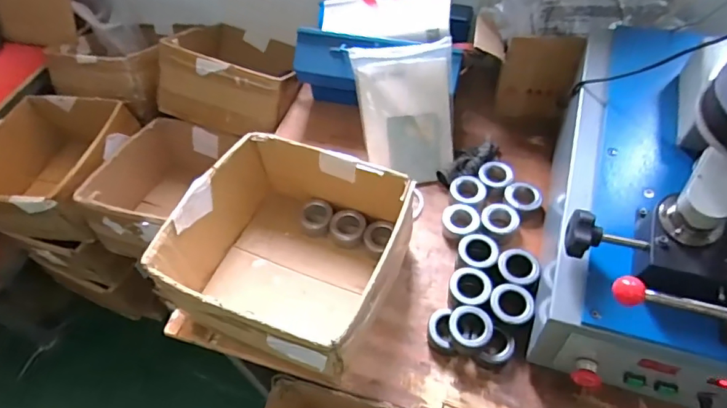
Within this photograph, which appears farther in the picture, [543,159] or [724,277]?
[543,159]

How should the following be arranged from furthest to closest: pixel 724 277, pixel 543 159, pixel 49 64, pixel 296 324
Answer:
pixel 49 64 → pixel 543 159 → pixel 296 324 → pixel 724 277

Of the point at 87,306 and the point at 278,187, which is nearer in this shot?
the point at 278,187

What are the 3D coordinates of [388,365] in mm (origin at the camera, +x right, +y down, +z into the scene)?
(41, 266, 791)

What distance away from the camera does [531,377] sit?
763mm

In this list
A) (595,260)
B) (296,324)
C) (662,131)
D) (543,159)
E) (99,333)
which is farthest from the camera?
(99,333)

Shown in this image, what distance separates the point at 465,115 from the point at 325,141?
33.0 cm

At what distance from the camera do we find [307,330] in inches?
34.23

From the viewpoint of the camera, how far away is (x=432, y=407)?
29.55 inches

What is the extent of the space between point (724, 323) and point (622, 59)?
0.445 m

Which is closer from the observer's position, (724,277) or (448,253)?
(724,277)

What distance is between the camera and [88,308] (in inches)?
59.41

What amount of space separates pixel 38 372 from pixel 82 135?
0.770 meters

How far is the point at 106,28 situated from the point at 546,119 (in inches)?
45.82

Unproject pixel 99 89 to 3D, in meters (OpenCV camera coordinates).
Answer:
(-0.664, -0.288, 1.210)

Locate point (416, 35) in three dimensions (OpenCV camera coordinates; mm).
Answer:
(108, -345, 986)

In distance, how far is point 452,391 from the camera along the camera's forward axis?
75.8cm

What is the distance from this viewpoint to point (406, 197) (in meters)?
0.767

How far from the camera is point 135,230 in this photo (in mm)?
1002

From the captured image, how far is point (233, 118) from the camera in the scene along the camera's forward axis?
1142 mm

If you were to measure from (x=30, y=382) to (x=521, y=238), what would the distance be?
58.70 inches

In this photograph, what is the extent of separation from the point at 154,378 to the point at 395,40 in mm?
1171

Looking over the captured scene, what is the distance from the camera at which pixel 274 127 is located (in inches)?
44.81
